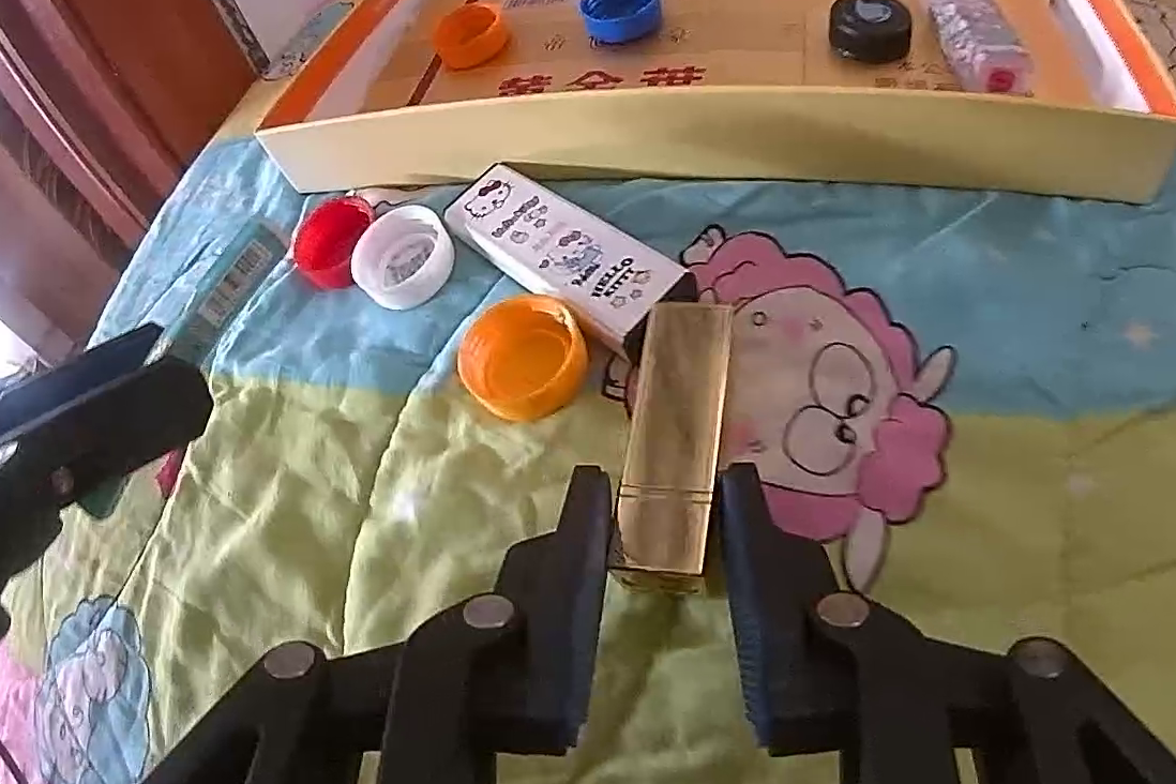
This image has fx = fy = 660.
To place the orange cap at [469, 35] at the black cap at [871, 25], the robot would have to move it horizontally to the right in the image.
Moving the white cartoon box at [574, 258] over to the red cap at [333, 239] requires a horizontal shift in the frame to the left.
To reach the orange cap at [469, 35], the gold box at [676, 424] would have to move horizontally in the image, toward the left.
